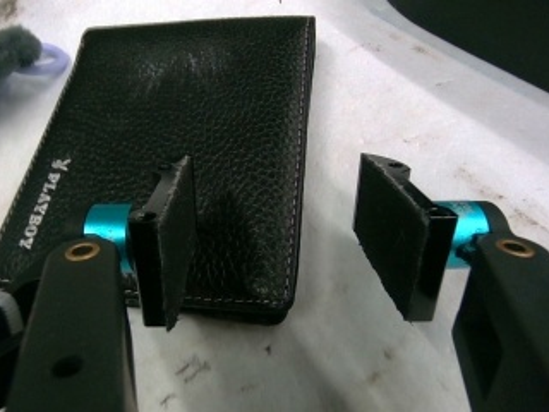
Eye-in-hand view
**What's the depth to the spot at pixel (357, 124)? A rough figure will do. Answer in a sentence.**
The camera is 13 centimetres from the spot at pixel (357, 124).

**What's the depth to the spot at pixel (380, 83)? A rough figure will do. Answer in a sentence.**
The camera is 14 centimetres from the spot at pixel (380, 83).

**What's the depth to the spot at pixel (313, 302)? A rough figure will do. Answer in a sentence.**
The camera is 10 centimetres from the spot at pixel (313, 302).

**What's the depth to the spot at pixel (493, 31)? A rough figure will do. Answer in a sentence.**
The camera is 13 centimetres from the spot at pixel (493, 31).

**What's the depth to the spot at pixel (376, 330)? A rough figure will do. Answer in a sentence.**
The camera is 10 centimetres from the spot at pixel (376, 330).

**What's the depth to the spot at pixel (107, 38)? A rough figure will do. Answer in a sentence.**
The camera is 15 centimetres from the spot at pixel (107, 38).

